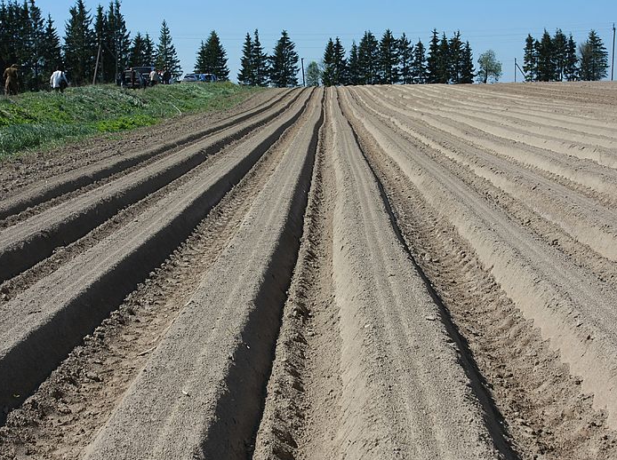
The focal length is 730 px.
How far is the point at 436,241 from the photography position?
34.6 ft

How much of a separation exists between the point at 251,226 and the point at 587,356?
230 inches

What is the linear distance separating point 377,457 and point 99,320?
3864mm

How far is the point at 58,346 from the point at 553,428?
4220 mm

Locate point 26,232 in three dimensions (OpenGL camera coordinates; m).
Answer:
(-3.72, -0.03, -9.68)

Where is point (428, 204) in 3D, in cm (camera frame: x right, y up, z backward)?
(211, 45, -1291)

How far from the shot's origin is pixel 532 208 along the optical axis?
38.1 ft

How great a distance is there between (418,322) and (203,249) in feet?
14.2

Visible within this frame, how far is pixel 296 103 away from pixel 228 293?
39020 mm

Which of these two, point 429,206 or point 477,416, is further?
point 429,206

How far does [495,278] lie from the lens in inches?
335

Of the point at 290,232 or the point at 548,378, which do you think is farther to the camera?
the point at 290,232

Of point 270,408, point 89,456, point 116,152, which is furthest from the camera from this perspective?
point 116,152

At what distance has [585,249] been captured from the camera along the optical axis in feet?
30.5

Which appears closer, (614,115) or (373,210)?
(373,210)

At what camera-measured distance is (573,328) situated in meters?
6.41

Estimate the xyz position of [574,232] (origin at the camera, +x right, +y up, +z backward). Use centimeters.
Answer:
(368, -3, -1007)

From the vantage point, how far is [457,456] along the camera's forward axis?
174 inches

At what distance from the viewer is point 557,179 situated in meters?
13.7

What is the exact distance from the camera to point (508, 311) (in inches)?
295

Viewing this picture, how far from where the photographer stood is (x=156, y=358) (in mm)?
6014

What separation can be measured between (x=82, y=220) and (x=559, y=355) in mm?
7151

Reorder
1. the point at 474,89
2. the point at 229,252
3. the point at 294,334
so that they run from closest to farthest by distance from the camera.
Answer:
the point at 294,334 < the point at 229,252 < the point at 474,89
